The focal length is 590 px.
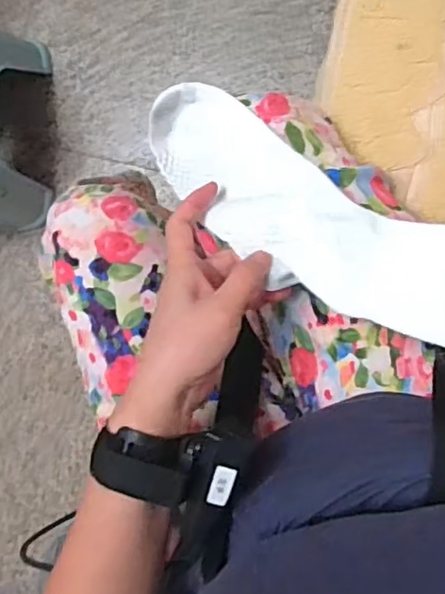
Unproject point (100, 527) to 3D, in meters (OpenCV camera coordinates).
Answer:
(-0.067, 0.127, 0.355)

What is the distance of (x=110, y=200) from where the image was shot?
497 mm

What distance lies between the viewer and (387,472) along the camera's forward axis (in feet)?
1.134

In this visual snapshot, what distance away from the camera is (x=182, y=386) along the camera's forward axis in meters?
0.364

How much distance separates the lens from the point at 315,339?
444 mm

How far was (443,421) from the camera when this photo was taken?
1.143ft

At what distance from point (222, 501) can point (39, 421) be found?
29.13 inches

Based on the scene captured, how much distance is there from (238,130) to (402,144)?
0.150m

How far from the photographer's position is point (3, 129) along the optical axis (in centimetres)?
93.0

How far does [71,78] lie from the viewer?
0.955 m

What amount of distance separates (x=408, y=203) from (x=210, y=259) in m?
0.191

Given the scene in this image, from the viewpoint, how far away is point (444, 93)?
0.470m

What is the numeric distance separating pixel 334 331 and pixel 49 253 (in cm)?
24.5

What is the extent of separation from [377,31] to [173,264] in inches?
11.16

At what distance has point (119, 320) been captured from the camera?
47.5 cm

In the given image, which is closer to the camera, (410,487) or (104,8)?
(410,487)

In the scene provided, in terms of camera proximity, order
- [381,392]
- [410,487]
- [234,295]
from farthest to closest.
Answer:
[381,392] > [234,295] > [410,487]

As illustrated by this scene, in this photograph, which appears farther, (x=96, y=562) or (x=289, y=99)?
(x=289, y=99)

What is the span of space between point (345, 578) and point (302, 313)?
20.8 centimetres

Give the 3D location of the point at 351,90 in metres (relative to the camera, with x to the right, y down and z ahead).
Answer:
(0.114, -0.183, 0.498)

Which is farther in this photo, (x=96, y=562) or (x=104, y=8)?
(x=104, y=8)

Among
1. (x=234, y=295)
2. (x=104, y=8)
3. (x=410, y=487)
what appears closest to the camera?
(x=410, y=487)

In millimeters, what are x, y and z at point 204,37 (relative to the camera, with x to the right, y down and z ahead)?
(-29, -421, 916)
